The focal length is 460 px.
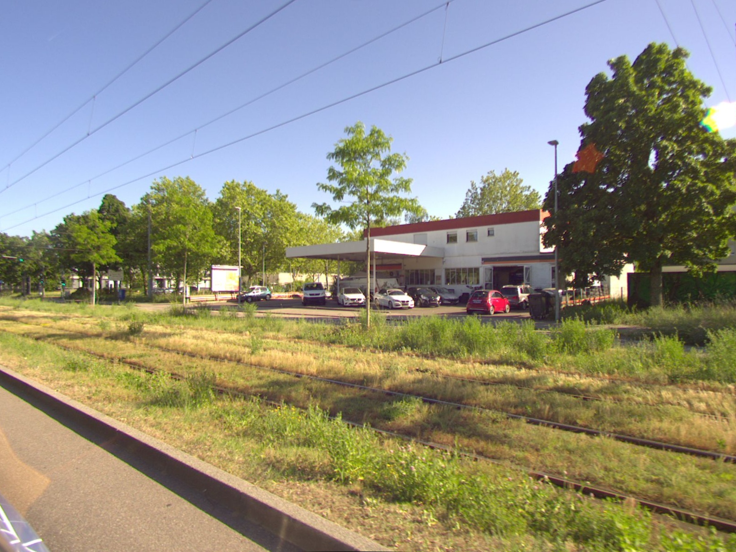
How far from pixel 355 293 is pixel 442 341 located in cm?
2483

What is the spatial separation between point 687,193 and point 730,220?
400 centimetres

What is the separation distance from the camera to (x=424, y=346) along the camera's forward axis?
10631mm

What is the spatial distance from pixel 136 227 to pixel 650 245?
182ft

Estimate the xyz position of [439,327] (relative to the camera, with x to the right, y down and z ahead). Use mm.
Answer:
(1701, 1182, 10936)

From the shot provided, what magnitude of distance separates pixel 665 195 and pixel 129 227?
56.1 metres

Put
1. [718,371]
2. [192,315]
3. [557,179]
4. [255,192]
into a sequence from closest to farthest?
[718,371], [192,315], [557,179], [255,192]

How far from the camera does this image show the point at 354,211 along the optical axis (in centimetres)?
1430

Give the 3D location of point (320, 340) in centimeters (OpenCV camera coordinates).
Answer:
(-127, 167, 1221)

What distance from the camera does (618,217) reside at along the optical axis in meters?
20.5

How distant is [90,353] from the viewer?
9330mm

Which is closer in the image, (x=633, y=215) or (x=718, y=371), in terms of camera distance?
(x=718, y=371)

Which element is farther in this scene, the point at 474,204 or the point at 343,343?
the point at 474,204

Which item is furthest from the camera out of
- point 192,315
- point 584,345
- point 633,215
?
point 633,215

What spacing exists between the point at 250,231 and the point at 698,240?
42.6 metres

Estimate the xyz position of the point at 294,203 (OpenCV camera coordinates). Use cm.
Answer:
(-949, -902, 5853)

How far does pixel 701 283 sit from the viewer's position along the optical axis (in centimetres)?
2352

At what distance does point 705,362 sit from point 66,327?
1870cm

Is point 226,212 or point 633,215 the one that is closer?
point 633,215

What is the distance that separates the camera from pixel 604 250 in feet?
68.5

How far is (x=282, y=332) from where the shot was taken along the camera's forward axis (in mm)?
13754

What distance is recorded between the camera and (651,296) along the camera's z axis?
982 inches

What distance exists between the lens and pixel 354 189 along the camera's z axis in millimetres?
13642
